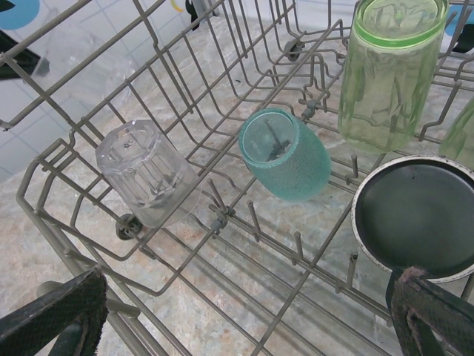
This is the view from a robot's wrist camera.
Measured only along the gripper's pointing direction, how far away from the fingertips is the black mug at x=415, y=216? Answer: Along the gripper's pointing direction, the black mug at x=415, y=216 lies ahead of the fingertips by 8.5 centimetres.
The green tumbler at x=389, y=67: left or right of the hand? Answer: Compared with the jaws, the green tumbler at x=389, y=67 is off to the right.
side-to-side offset of the black mug at x=415, y=216 from fingertips Answer: The lateral move that lines the hand up with the black mug at x=415, y=216 is 10.8 centimetres to the right.
Which direction, left or right, aligns the end effector with the teal cup at x=286, y=152? Answer: To line up with the teal cup at x=286, y=152, the gripper must shift right.
what's the forward distance to the teal cup at x=286, y=152 from the fingertips along the gripper's pointing direction Answer: For the fingertips to be even with the teal cup at x=286, y=152, the arm must advance 15.4 centimetres.
How far does the camera sit from the green tumbler at x=389, y=67? Answer: The green tumbler at x=389, y=67 has a depth from the camera of 22.2 centimetres.
